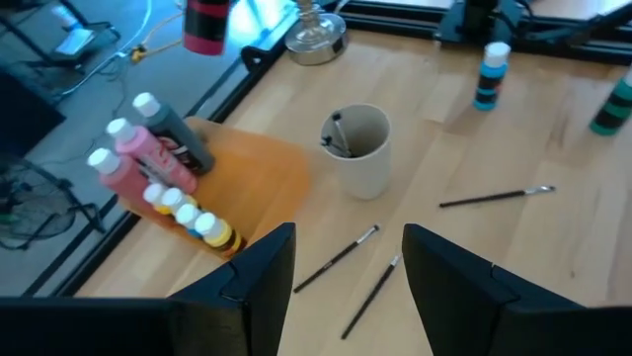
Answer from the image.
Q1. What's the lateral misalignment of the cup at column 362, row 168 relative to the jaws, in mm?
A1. Right by 40 millimetres.

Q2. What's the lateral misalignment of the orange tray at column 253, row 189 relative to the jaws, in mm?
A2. Left by 119 millimetres.

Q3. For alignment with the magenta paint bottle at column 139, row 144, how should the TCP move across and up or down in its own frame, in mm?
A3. Left by 259 millimetres / down by 47 millimetres.

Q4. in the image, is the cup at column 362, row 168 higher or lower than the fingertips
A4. Higher.

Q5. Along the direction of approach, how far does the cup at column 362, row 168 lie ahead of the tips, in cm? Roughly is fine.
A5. 26 centimetres.

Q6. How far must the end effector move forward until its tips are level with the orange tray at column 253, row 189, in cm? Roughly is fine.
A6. 39 centimetres.

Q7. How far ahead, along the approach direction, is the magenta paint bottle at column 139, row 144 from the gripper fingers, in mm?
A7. 332 millimetres.

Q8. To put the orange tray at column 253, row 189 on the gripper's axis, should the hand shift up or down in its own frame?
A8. Down.

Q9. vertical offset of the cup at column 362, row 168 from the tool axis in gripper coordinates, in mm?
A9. Down by 58 millimetres.

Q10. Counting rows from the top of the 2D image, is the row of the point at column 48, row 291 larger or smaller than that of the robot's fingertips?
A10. Larger.

